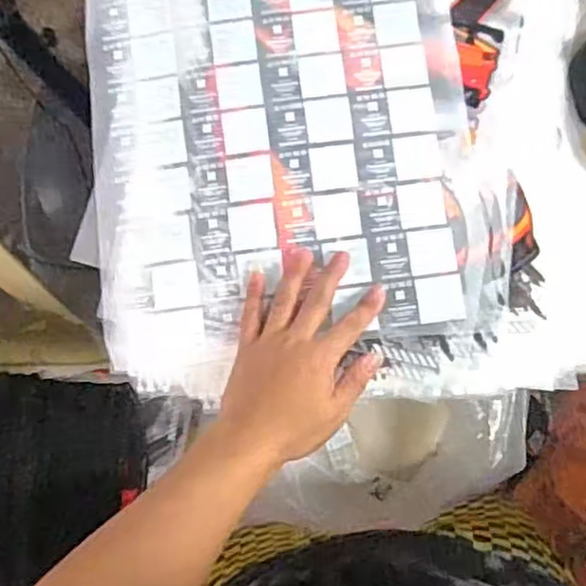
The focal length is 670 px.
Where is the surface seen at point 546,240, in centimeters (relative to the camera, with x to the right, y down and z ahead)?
(21.8, -4.5, 56.2)

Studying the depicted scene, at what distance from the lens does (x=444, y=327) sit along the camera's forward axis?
54.6cm

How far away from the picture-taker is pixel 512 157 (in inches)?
22.53

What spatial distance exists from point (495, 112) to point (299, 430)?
324 mm

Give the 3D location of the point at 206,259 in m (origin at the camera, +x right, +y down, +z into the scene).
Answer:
(-0.071, -0.028, 0.575)

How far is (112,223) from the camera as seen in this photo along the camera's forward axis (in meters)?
0.60

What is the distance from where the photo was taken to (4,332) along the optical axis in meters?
0.91

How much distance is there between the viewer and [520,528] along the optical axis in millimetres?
680

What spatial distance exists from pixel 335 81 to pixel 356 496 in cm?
59.6

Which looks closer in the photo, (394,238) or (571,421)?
(394,238)

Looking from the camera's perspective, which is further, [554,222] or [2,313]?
[2,313]

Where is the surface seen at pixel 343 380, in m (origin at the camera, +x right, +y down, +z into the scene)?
(0.040, 0.068, 0.522)

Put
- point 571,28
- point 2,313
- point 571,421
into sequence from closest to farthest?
point 571,28
point 2,313
point 571,421

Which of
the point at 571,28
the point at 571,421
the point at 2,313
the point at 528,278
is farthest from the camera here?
the point at 571,421

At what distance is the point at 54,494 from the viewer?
2.440 feet

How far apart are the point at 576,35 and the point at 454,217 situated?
0.23 meters

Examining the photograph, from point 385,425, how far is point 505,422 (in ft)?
0.61

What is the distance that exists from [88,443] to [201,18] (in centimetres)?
47.7

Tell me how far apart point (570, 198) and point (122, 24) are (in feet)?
1.40

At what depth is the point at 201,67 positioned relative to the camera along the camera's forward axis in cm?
59.8

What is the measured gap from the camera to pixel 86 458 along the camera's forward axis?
78.5cm

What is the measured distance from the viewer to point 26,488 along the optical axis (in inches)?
28.37
